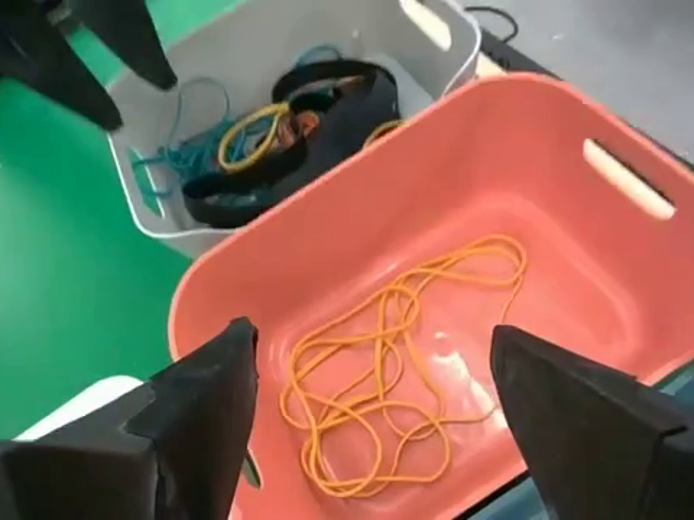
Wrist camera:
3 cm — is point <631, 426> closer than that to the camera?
no
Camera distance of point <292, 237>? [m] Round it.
0.24 m
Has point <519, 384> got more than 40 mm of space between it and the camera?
yes
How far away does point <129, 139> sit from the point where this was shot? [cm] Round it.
30 cm
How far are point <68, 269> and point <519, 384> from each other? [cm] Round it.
34 cm
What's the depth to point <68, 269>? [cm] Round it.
33 cm
